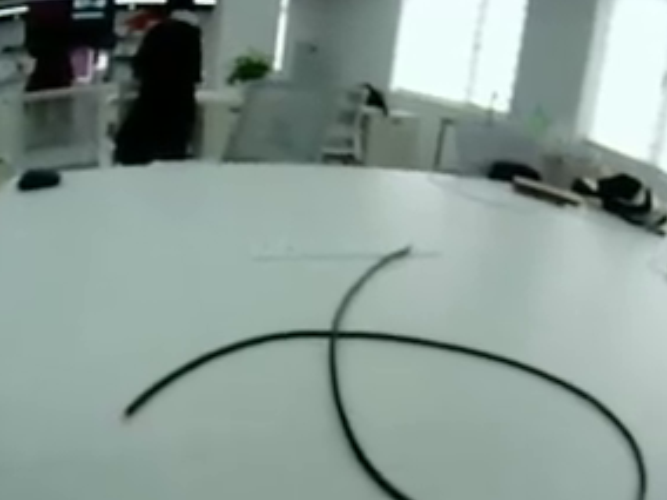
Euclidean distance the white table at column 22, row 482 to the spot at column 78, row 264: 37.4 centimeters
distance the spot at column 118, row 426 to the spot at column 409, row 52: 435.8 centimeters
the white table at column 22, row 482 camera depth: 25.4 centimeters
